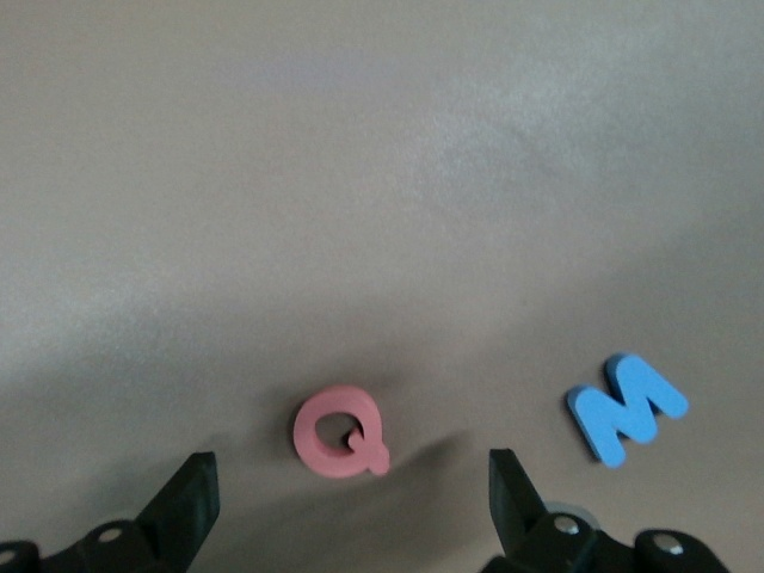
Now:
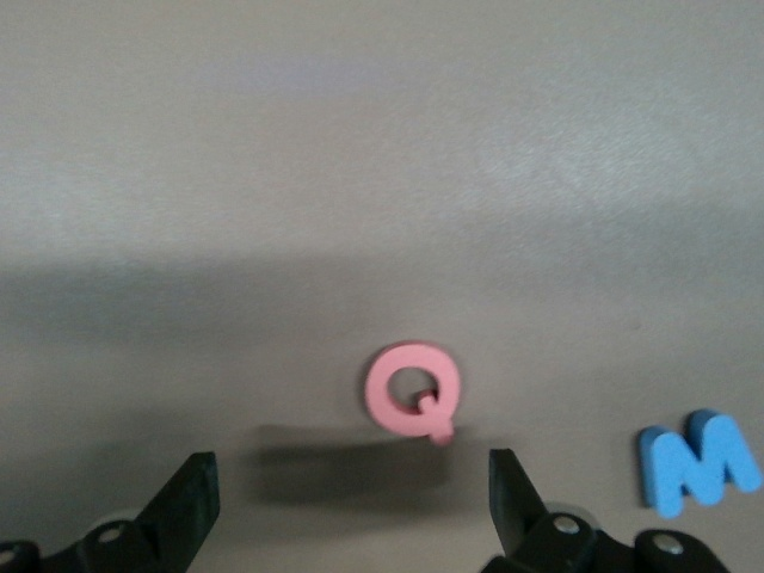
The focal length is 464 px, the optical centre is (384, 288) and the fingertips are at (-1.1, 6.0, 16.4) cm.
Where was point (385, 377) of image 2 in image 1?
[310, 430]
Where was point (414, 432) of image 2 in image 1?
[354, 470]
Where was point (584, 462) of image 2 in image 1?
[525, 441]
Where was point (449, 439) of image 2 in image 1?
[388, 464]
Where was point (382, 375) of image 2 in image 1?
[307, 429]
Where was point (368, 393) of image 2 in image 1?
[298, 450]
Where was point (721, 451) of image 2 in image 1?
[640, 389]
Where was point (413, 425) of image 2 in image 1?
[351, 464]
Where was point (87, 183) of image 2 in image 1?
out of view
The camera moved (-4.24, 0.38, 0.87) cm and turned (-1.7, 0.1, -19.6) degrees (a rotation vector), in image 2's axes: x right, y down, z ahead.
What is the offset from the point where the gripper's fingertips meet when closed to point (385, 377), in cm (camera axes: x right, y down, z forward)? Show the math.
In image 1: (310, 430)
Lens distortion: small
With the camera's turn undone = (310, 430) rotated by (1.7, -0.1, 19.6) degrees = (269, 383)
Shift in x = 269 - 385 = -116 px
Pixels from centre = 269 - 384 = -115 px
Depth = (focal length · move right - pixels from centre · move ahead) / shift = (464 · (-4.24) - (-115) · 0.87) / (-116) = (-1967.36 - (-100.05)) / (-116) = -1867.31 / (-116) = 16.1 cm
Right of the camera = (x - centre x) · depth / focal length = (385 - 384) · 16.1 / 464 = 0.0 cm
Down from the camera = (y - centre y) · depth / focal length = (377 - 288) · 16.1 / 464 = 3.1 cm
From the fingertips = (right, down, depth) - fingertips = (0.0, 3.1, 16.1) - (-1.1, 6.0, 16.4) = (1.1, -2.9, -0.3) cm
Between the fingers? no
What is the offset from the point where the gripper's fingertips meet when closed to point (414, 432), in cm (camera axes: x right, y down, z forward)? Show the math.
In image 1: (354, 470)
Lens distortion: small
With the camera's turn undone = (354, 470) rotated by (1.7, -0.1, 19.6) degrees = (297, 434)
Shift in x = 297 - 414 = -117 px
Pixels from centre = 297 - 384 = -87 px
Depth = (focal length · move right - pixels from centre · move ahead) / shift = (464 · (-4.24) - (-87) · 0.87) / (-117) = (-1967.36 - (-75.69)) / (-117) = -1891.67 / (-117) = 16.2 cm
Right of the camera = (x - centre x) · depth / focal length = (414 - 384) · 16.2 / 464 = 1.0 cm
Down from the camera = (y - centre y) · depth / focal length = (432 - 288) · 16.2 / 464 = 5.0 cm
From the fingertips = (right, down, depth) - fingertips = (1.0, 5.0, 16.2) - (-1.1, 6.0, 16.4) = (2.1, -1.0, -0.2) cm
Between the fingers? maybe
